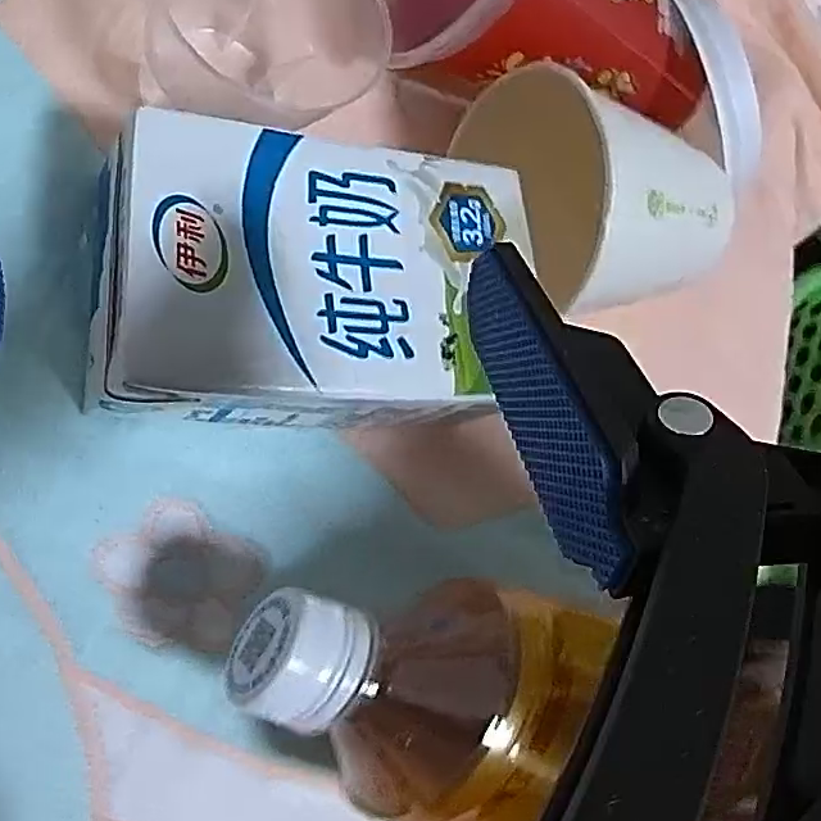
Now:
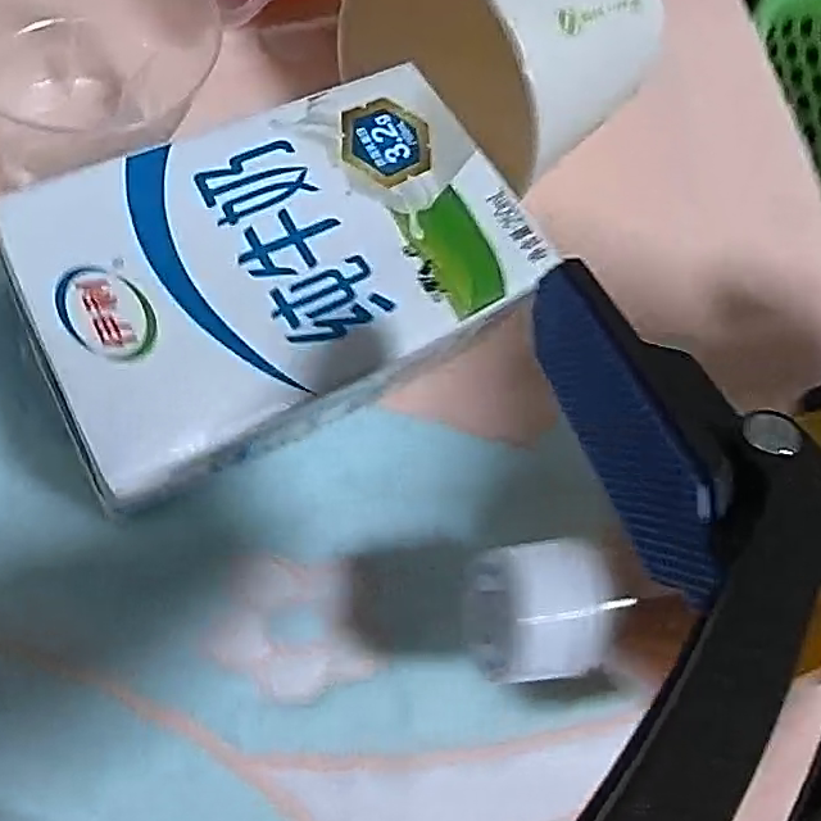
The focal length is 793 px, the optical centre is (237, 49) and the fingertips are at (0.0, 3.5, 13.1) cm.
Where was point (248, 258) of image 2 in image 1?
[320, 258]
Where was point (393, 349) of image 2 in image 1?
[393, 389]
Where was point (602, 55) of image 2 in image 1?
[666, 245]
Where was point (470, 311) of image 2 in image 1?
[465, 391]
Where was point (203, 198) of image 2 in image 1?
[308, 192]
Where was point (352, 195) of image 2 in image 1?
[422, 252]
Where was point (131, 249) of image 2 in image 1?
[233, 203]
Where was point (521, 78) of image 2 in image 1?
[598, 229]
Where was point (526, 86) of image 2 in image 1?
[599, 237]
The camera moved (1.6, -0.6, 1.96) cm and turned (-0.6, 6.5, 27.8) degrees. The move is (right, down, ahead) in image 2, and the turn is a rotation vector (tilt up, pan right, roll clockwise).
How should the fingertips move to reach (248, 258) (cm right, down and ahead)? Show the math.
Match in image 1: (320, 258)
Lens distortion: small
Without the rotation = (320, 258) rotated by (0.6, -6.5, -27.8) degrees = (318, 206)
Parallax in x = 318 - 248 = 70 px
Pixels from centre = 318 - 237 = 81 px
Depth = (focal length × move right - pixels from centre × move ahead) / parallax = (793 × 1.6 - 81 × 1.96) / 70 = (1268.8 - 158.76) / 70 = 1110.04 / 70 = 15.9 cm
Right of the camera = (x - centre x) × depth / focal length = (248 - 237) × 15.9 / 793 = 0.2 cm
Down from the camera = (y - centre y) × depth / focal length = (258 - 49) × 15.9 / 793 = 4.2 cm
From the fingertips = (right, down, depth) - fingertips = (0.2, 4.2, 15.9) - (0.0, 3.5, 13.1) = (0.2, 0.7, 2.8) cm
If I closed now, would that point be between the fingertips? no
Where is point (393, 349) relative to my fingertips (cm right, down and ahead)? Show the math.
Match in image 1: (393, 389)
Lens distortion: significant, but it mostly cancels in the depth
Without the rotation = (393, 389) rotated by (0.6, -6.5, -27.8) degrees = (438, 283)
Parallax in y = 283 - 349 = -66 px
Pixels from centre = 283 - 49 = 234 px
Depth = (focal length × move down - pixels from centre × move ahead) / parallax = (793 × (-0.6) - 234 × 1.96) / (-66) = (-475.8 - 458.64) / (-66) = -934.44 / (-66) = 14.2 cm
Right of the camera ≈ 3.0 cm
Down from the camera ≈ 5.7 cm
From the fingertips = (right, down, depth) - fingertips = (3.0, 5.7, 14.2) - (0.0, 3.5, 13.1) = (3.0, 2.2, 1.1) cm
If I closed now, would that point be between the fingertips? no
